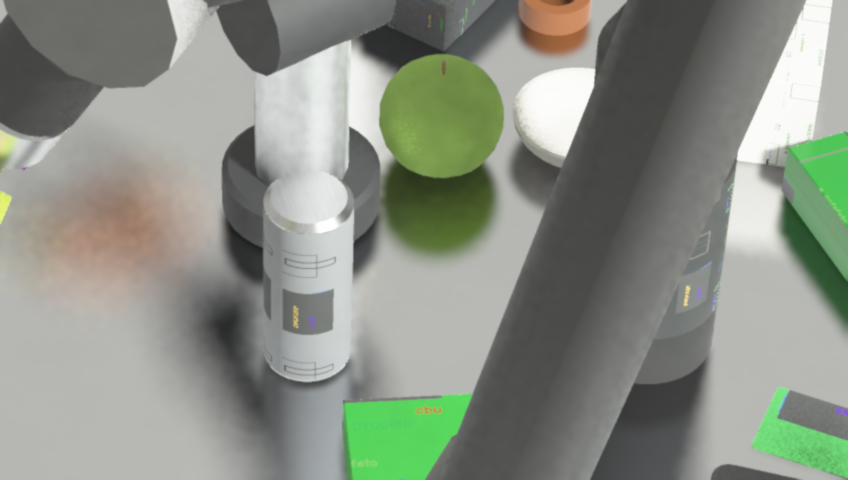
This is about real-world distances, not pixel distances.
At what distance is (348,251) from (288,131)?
0.122m

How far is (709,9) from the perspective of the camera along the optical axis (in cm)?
136.6

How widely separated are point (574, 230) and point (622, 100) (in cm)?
8.7

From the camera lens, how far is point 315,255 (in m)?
1.920

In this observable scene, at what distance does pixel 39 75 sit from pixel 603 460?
1.751 feet

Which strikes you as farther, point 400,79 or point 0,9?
point 0,9

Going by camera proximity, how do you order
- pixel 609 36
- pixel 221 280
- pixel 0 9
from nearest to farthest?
1. pixel 609 36
2. pixel 221 280
3. pixel 0 9

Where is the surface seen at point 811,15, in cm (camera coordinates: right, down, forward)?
(25.2, -14.6, 214.5)

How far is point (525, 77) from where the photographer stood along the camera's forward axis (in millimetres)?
2204

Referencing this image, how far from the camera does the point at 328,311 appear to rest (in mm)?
1957

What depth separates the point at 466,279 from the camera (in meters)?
2.067

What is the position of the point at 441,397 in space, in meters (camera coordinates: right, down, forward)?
(0.010, 0.094, 1.959)

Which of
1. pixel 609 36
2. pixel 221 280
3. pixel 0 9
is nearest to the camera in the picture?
pixel 609 36

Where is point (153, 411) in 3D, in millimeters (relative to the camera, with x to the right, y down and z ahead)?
(-162, 103, 1980)

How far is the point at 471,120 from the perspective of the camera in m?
2.084

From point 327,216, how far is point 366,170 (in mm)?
176

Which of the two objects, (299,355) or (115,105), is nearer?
(299,355)

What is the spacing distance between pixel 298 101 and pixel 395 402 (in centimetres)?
19.8

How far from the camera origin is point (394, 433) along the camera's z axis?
1937 mm

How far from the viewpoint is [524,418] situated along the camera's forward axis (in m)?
1.587

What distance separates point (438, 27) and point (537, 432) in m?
0.662

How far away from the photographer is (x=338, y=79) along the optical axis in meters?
2.011

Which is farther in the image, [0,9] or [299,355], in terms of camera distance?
[0,9]
